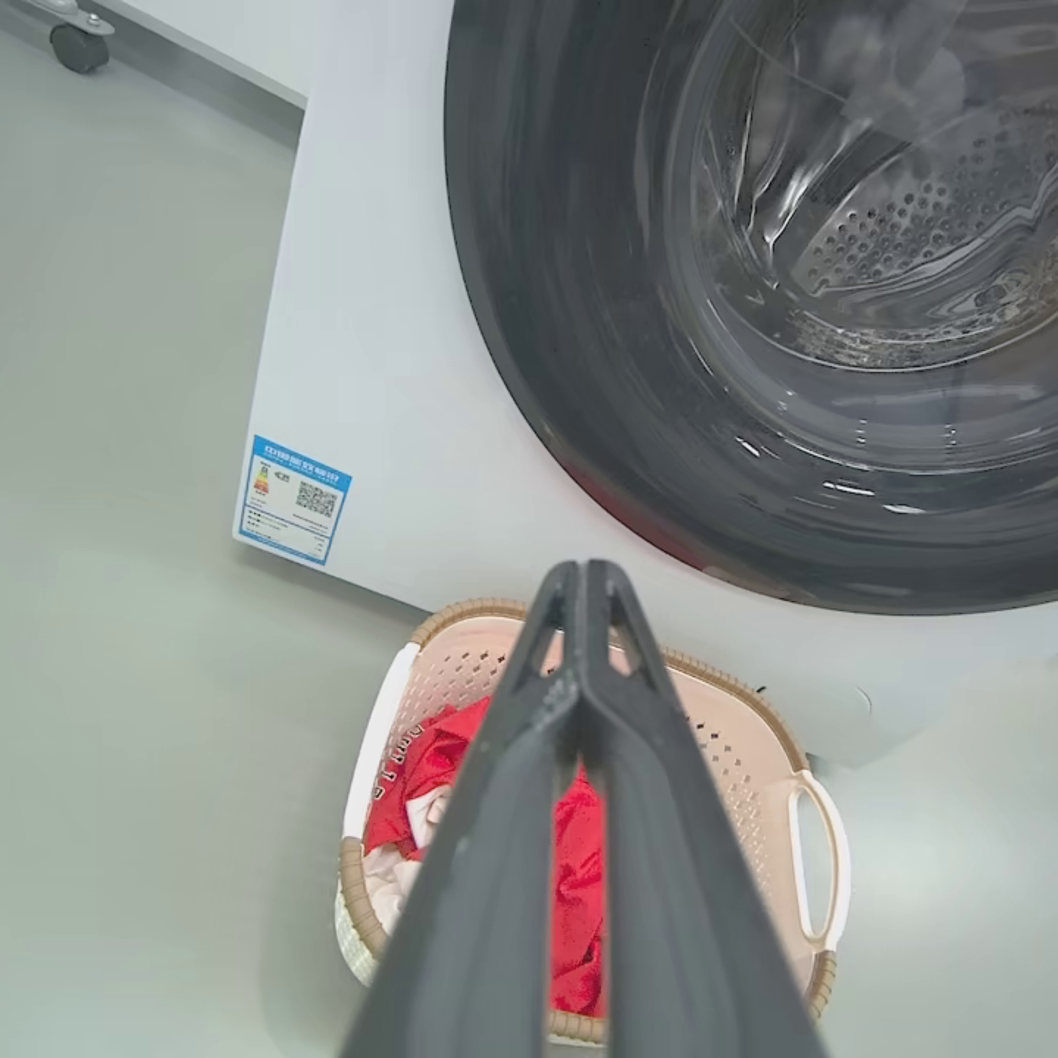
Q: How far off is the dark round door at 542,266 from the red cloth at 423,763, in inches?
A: 12.7
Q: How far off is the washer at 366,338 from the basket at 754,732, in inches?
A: 15.0
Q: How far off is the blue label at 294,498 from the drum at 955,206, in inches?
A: 17.8
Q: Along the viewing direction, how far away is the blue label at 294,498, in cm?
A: 52.3
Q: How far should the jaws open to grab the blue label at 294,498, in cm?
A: 7.2
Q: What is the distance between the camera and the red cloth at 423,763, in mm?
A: 485
